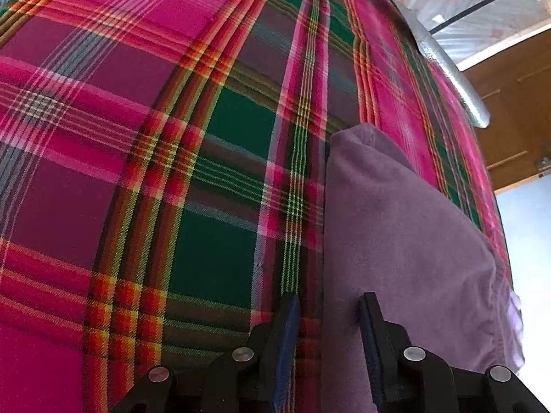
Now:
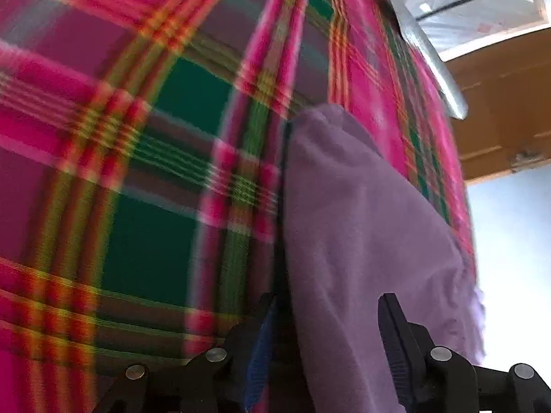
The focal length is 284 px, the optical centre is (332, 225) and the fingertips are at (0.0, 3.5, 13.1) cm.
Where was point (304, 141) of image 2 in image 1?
[340, 160]
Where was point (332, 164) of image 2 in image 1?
[365, 181]
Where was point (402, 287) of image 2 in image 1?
[440, 290]
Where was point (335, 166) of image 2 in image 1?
[368, 182]
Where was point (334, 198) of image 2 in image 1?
[368, 211]
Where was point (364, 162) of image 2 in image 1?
[394, 177]
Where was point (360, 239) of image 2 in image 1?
[395, 248]
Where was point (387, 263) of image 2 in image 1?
[423, 268]
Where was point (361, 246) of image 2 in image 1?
[396, 254]
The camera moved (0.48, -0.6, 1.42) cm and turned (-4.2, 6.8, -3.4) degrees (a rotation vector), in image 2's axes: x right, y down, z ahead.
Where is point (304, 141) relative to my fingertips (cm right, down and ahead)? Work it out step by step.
Same point in image 1: (340, 160)
Lens distortion: too large to triangulate
Estimated depth ≈ 14.8 cm
Right of the camera ≈ -1.5 cm
Down from the camera ≈ -4.6 cm
Offset = (right, down, depth) - fingertips = (-1.5, -4.6, 14.8) - (0.0, 3.5, 13.1) = (-1.5, -8.1, 1.7) cm
Would closing now pinch that exact spot? no
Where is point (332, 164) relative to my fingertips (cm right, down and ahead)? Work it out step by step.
Same point in image 1: (365, 181)
Lens distortion: small
With the camera's turn undone = (365, 181) rotated by (4.2, -6.8, 3.4) degrees = (335, 161)
Parallax in x = 335 - 332 = 3 px, too small to triangulate
Estimated depth ≈ 14.5 cm
Right of the camera = (x - centre x) * depth / focal length = (332 - 332) * 14.5 / 284 = 0.0 cm
Down from the camera = (y - centre y) * depth / focal length = (164 - 225) * 14.5 / 284 = -3.1 cm
Offset = (right, down, depth) - fingertips = (0.0, -3.1, 14.5) - (0.0, 3.5, 13.1) = (0.0, -6.6, 1.4) cm
Would closing now pinch that exact spot? no
